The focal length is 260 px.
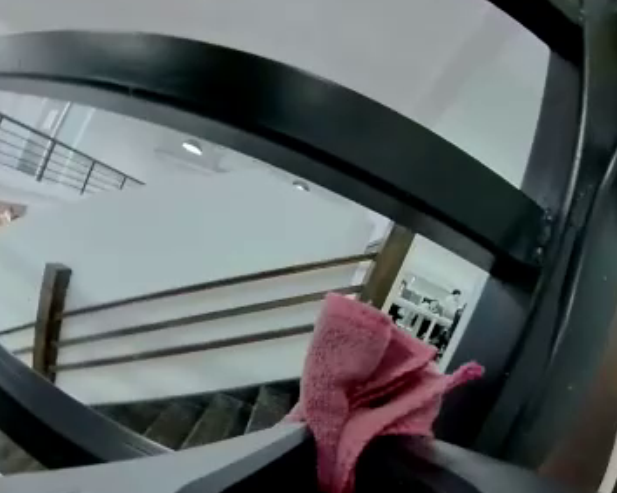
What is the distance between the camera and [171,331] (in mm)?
1291

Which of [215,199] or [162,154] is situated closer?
[215,199]

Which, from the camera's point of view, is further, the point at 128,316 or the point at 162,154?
the point at 162,154

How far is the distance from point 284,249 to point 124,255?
0.920 m

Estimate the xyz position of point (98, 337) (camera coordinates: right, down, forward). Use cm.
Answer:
(-124.7, 46.6, 127.7)

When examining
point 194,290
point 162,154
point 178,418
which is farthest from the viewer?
point 162,154

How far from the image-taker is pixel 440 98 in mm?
1629

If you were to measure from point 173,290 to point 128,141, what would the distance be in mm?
6192

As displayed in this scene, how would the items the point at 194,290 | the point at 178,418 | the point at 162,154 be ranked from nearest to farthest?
1. the point at 178,418
2. the point at 194,290
3. the point at 162,154

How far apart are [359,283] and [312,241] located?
0.325 meters

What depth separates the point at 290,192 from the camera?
139.7 cm

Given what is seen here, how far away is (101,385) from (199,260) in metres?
1.017

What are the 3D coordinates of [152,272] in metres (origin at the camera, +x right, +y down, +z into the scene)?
(-0.851, 0.115, 1.342)

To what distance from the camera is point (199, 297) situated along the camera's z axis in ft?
4.308

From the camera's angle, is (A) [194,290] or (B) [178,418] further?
(A) [194,290]

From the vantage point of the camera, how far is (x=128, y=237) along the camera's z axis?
1375 millimetres

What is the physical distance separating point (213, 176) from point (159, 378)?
1.141 m

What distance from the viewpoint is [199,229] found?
137.0 cm

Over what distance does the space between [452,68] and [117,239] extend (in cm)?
214.8

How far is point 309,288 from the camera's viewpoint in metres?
1.316

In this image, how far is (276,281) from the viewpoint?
1321 mm

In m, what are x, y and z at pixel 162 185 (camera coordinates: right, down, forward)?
(-0.806, -0.358, 1.410)

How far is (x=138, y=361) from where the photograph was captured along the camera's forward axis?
1267mm
